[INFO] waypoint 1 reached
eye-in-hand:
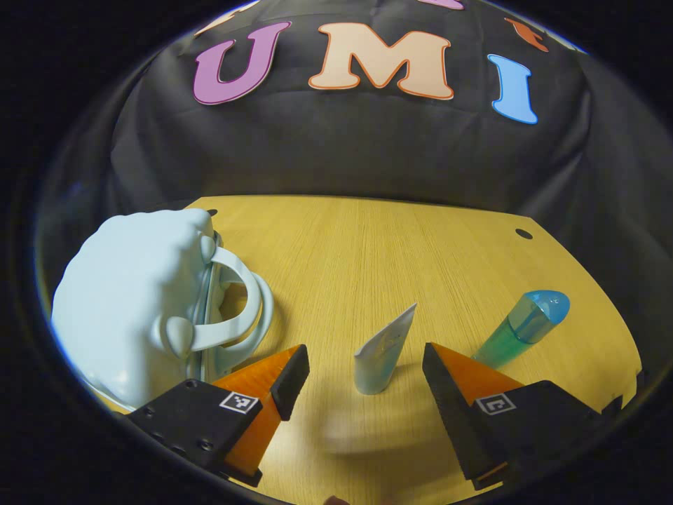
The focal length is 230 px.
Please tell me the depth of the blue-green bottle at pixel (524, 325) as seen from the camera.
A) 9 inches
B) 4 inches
B)

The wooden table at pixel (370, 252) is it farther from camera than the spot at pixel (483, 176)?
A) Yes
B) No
B)

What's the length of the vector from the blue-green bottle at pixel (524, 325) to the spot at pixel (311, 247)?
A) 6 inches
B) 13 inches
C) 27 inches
B)

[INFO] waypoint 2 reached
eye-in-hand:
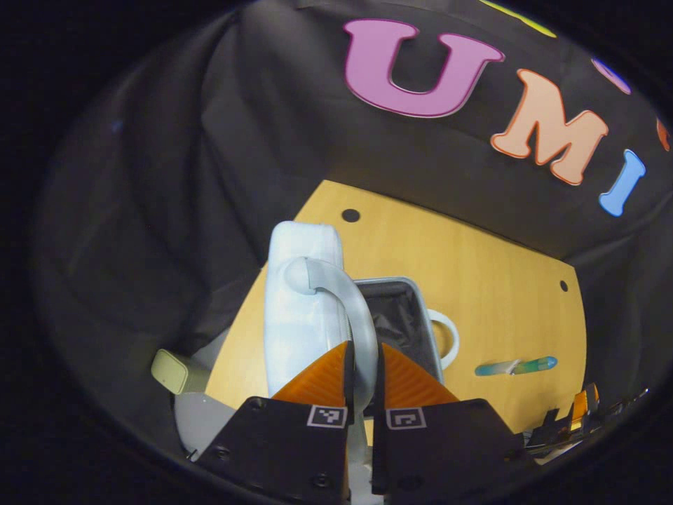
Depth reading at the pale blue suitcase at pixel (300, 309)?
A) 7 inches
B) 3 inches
A)

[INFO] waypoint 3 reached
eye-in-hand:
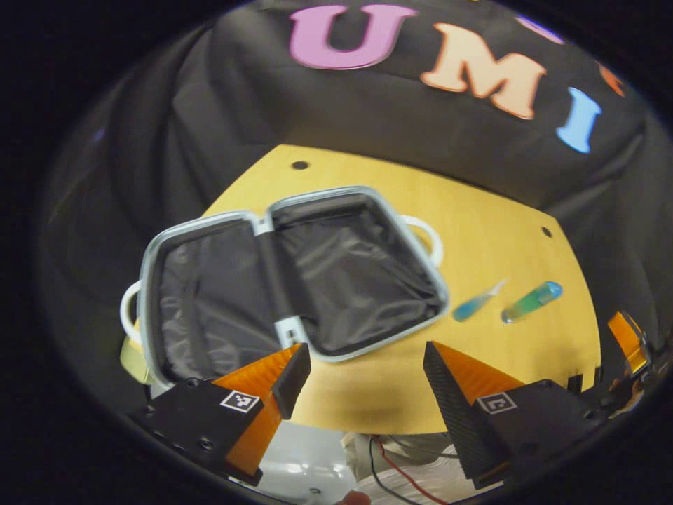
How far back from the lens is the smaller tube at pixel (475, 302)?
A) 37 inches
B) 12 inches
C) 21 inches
B)

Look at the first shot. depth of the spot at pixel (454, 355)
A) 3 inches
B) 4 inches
B)

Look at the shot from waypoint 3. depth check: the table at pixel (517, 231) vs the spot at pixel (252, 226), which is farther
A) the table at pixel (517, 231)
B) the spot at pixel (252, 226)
A)

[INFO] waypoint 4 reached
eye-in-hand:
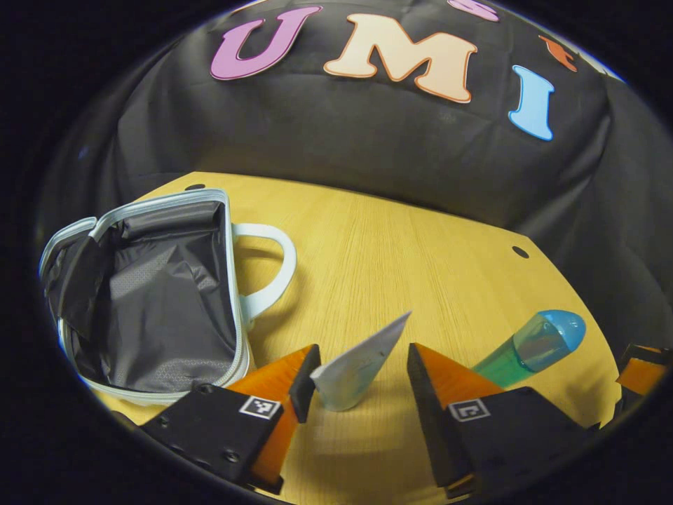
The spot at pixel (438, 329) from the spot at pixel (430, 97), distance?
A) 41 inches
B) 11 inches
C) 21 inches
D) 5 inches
C)

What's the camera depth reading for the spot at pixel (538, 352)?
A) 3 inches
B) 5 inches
A)

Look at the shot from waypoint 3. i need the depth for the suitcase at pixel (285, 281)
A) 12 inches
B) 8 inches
A)

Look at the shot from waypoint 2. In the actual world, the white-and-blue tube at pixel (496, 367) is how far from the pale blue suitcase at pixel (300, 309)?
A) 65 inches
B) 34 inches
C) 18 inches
C)

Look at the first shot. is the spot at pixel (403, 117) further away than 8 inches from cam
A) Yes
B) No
A)

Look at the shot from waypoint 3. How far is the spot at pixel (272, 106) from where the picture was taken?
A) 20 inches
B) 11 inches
A)

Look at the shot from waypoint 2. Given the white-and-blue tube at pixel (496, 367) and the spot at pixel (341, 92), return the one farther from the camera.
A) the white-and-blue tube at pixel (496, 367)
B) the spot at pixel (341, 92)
B)

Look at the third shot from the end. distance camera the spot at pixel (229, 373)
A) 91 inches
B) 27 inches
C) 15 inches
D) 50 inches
C)

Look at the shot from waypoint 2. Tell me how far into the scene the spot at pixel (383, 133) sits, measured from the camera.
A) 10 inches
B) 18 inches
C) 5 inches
B)

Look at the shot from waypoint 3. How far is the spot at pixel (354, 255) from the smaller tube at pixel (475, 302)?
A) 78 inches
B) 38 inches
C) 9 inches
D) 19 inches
C)

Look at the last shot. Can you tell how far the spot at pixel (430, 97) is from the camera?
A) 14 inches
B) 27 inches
A)

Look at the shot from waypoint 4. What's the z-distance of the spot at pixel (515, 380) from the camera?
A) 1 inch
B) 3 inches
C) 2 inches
B)

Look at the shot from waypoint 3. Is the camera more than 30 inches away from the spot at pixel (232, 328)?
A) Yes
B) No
B)

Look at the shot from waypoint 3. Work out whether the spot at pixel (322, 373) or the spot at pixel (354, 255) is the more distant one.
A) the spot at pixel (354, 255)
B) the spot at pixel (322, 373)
A)

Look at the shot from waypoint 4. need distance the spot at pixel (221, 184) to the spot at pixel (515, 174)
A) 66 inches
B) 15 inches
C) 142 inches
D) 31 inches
D)

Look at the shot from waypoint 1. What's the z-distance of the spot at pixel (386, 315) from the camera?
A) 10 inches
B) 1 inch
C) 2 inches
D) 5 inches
A)

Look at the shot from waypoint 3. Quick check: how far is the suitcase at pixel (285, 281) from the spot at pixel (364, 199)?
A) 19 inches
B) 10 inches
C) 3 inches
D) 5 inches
B)

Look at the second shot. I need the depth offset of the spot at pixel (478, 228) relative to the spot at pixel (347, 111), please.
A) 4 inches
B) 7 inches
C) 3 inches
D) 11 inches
B)

